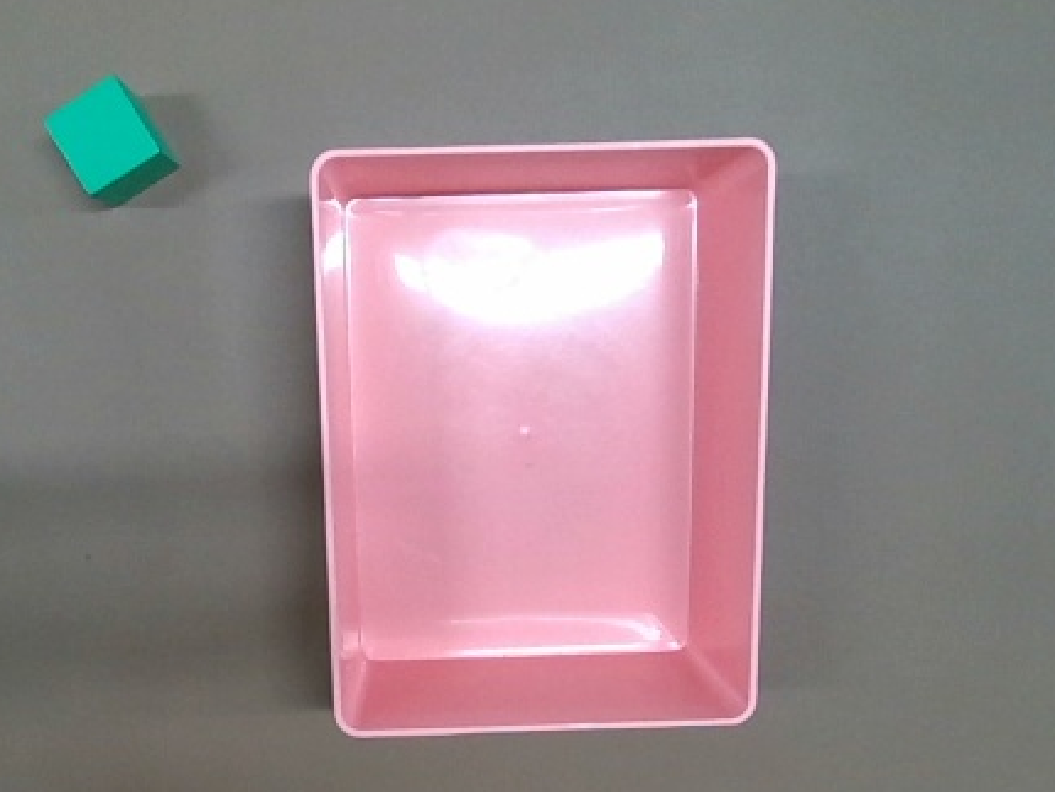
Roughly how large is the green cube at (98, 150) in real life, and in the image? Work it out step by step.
Actual size ≈ 5.4 cm
Edges: (69, 169), (149, 118)
Apparent size = √((149 - 69)² + (169 - 118)²) = 95 px
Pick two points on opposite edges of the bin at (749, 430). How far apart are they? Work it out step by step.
Actual size ≈ 32.4 cm
Edges: (541, 148), (556, 729)
Apparent size = √((556 - 541)² + (729 - 148)²) = 581 px
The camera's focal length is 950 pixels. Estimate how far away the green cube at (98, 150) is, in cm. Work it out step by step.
Distance = focal length · actual size / apparent size = 950 · 5.4 / 95 = 54.0 cm
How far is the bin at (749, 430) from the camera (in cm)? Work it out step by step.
Distance = focal length · actual size / apparent size = 950 · 32.4 / 581 = 53.0 cm
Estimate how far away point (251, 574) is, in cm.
62.8
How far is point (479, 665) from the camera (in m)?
0.625
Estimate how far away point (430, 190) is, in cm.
56.5
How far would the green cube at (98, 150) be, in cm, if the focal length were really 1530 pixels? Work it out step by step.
Distance = focal length · actual size / apparent size = 1530 · 5.4 / 95 = 87.0 cm
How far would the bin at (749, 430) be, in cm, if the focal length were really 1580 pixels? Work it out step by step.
Distance = focal length · actual size / apparent size = 1580 · 32.4 / 581 = 88.1 cm
